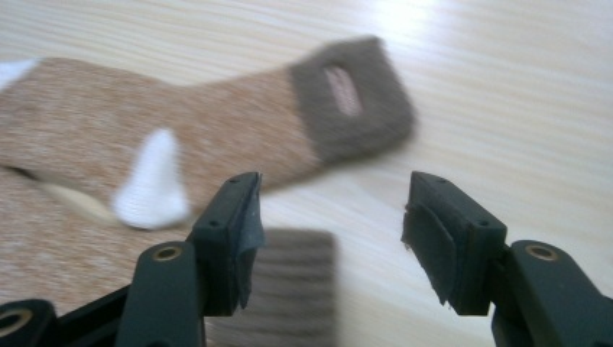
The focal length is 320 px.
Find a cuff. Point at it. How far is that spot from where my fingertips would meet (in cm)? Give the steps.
Where the fingertips would meet: at (330, 191), depth ≈ 11.2 cm
Cuff: at (352, 99), depth ≈ 20.8 cm
Ahead = object depth - fingertip depth = 20.8 - 11.2 = 9.6 cm
Right of the fingertips ≈ 2.2 cm
Down from the fingertips ≈ -5.5 cm
Total distance = sqrt(ahead^2 + right^2 + down^2) = sqrt(9.6^2 + 2.2^2 + (-5.5)^2) = 11.3 cm
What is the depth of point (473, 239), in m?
0.069
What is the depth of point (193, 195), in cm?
19.4
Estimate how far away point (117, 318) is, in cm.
6.4
